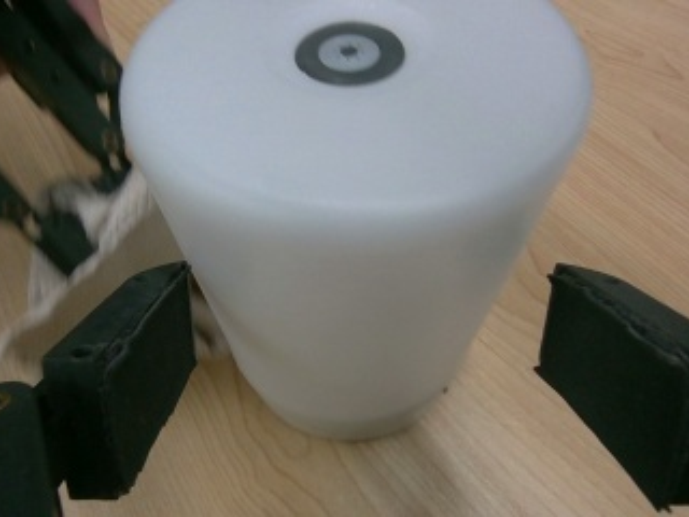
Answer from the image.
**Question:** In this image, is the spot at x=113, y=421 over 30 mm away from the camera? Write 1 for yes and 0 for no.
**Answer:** 1

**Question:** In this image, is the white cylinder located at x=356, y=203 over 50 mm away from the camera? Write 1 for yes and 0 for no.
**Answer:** 1

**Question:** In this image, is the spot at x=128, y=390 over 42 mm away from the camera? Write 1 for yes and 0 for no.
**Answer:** 1

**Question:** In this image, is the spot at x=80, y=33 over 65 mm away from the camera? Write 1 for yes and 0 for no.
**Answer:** 1

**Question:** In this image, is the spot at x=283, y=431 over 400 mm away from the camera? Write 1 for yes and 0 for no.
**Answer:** 0

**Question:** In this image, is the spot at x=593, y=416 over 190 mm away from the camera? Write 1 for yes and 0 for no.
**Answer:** 0

